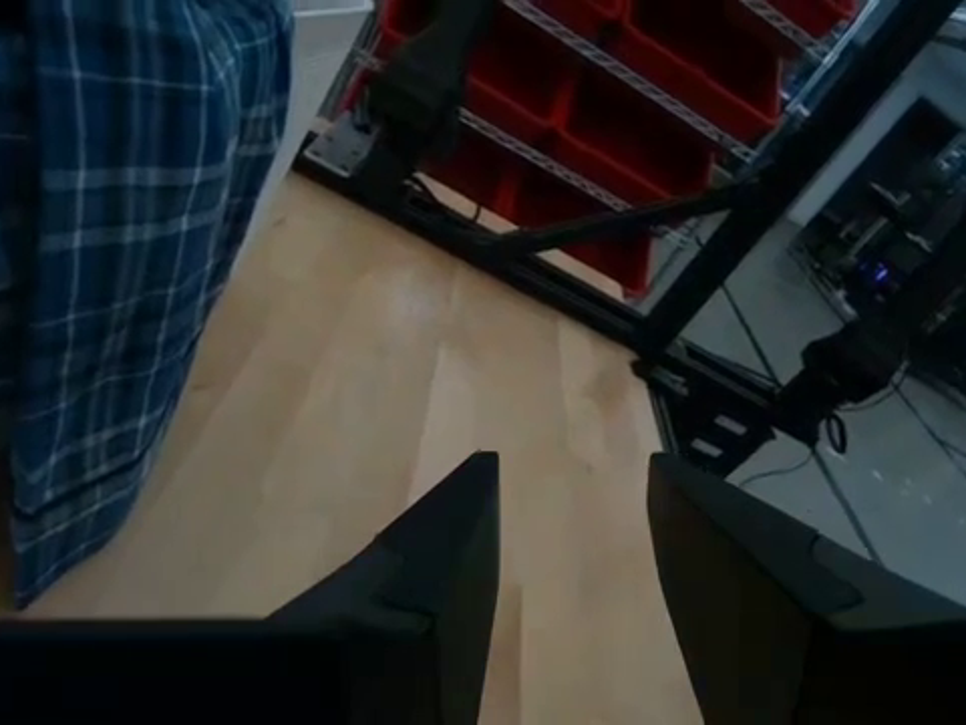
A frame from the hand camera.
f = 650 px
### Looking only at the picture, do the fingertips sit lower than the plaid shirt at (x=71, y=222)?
yes

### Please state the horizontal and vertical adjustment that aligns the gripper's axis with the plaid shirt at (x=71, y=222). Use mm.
left: 142 / up: 31

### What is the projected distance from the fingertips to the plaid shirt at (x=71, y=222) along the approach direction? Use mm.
96

